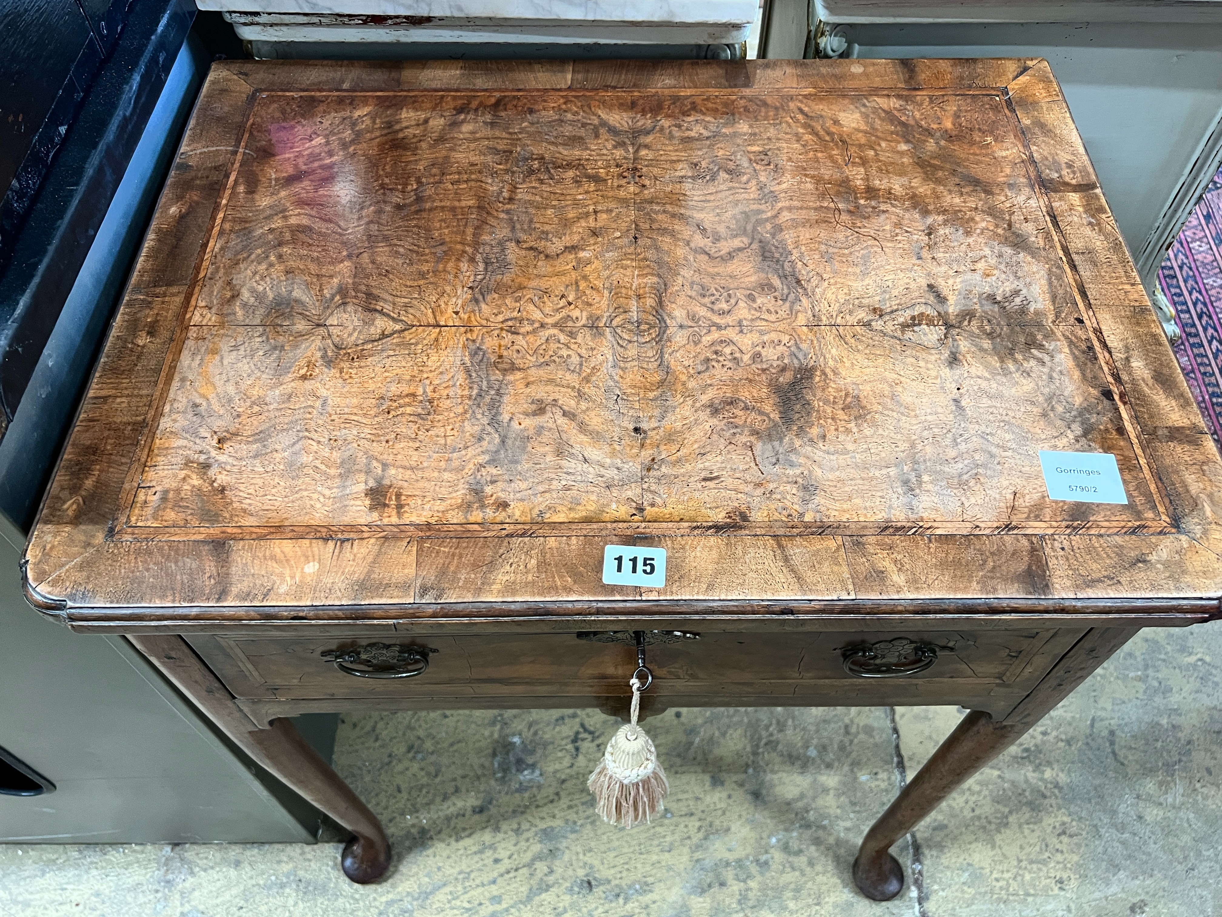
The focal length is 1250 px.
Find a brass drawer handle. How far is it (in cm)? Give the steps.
Pixel: (382, 660)
Edges: (319, 654), (428, 662)
Apparent size = sqrt((428 - 319)^2 + (662 - 654)^2) = 109 px
Real size: about 7.4 cm
Distance from the camera = focal length * real size / apparent size = 1250 * 7.4 / 109 = 84.9 cm
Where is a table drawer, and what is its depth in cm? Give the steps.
Pixel: (665, 659)
Edges: (213, 665), (1080, 635)
Apparent size = sqrt((1080 - 213)^2 + (665 - 635)^2) = 868 px
Real size: about 60.8 cm
Distance from the camera = focal length * real size / apparent size = 1250 * 60.8 / 868 = 87.6 cm
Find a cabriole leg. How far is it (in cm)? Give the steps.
Pixel: (970, 759)
Edges: (853, 874), (1117, 627)
Apparent size = sqrt((1117 - 853)^2 + (874 - 627)^2) = 362 px
Real size: about 28.2 cm
Distance from the camera = focal length * real size / apparent size = 1250 * 28.2 / 362 = 97.4 cm
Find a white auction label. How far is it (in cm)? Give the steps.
Pixel: (1083, 477)
Edges: (1040, 466), (1123, 485)
Apparent size = sqrt((1123 - 1040)^2 + (485 - 466)^2) = 85 px
Real size: about 5.5 cm
Distance from the camera = focal length * real size / apparent size = 1250 * 5.5 / 85 = 80.9 cm
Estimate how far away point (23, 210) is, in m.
0.840
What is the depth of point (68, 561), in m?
0.770
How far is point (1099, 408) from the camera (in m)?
0.835
